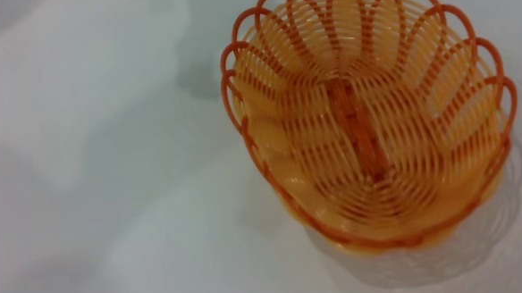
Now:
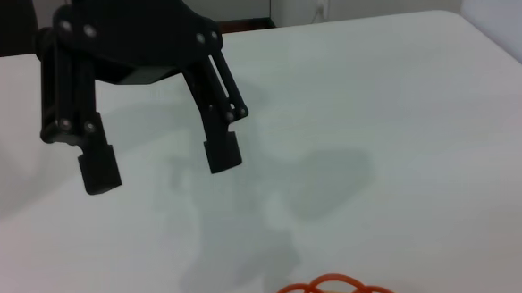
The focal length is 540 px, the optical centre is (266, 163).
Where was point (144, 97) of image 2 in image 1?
out of view
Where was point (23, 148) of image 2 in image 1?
out of view
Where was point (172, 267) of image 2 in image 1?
[172, 34]
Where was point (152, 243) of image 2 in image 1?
[148, 20]
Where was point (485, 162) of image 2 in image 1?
out of view
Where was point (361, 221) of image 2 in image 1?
out of view
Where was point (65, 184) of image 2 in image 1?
out of view
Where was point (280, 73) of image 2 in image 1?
out of view
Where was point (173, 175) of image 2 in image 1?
out of view
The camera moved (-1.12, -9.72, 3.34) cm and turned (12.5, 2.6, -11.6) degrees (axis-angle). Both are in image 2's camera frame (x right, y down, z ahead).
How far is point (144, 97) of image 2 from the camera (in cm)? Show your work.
Match in image 1: out of view, so can't triangulate
Depth by eye ≈ 55.8 cm
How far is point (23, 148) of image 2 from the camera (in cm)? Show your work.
Match in image 1: out of view, so can't triangulate
Depth by eye ≈ 49.1 cm
